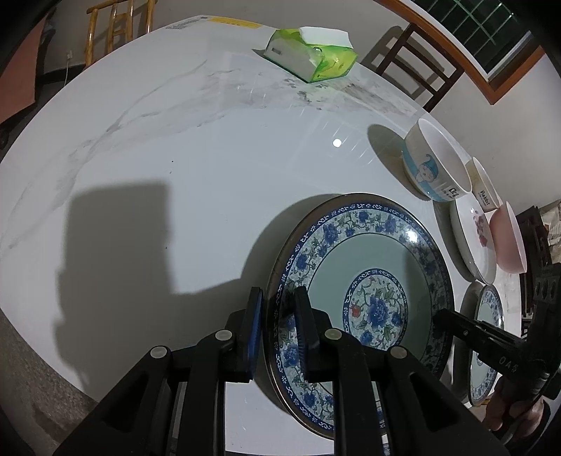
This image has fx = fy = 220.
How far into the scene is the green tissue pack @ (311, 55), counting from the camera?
Looks like 21.4 cm.
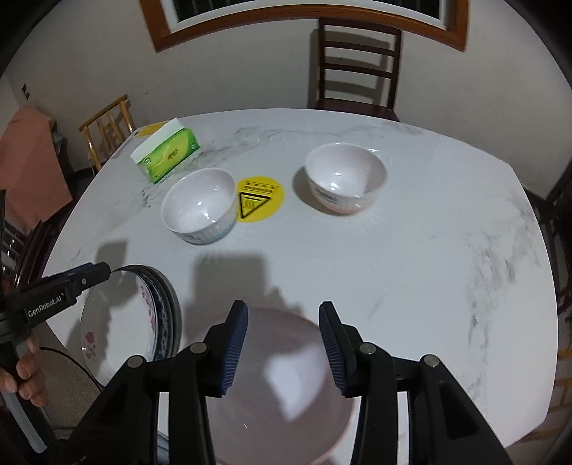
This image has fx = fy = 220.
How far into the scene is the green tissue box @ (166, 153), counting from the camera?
Looks like 38.1 cm.
